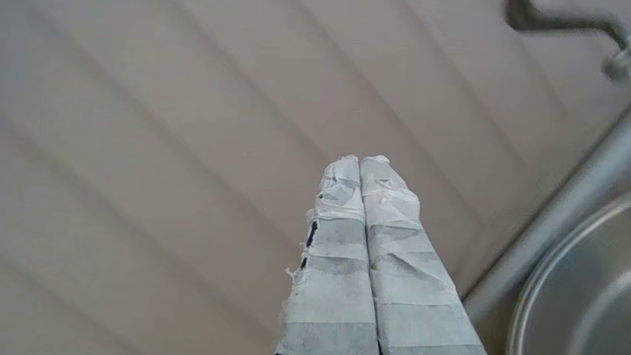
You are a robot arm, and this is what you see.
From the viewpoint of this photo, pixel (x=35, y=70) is 29 cm away.
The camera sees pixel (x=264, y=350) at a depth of 39 cm.
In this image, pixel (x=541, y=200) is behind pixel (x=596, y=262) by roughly 7 cm.
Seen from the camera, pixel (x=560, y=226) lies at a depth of 42 cm.
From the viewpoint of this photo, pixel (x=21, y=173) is 30 cm away.
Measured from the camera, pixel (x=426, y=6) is 38 cm away.
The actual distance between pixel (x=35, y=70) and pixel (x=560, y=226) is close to 46 cm.
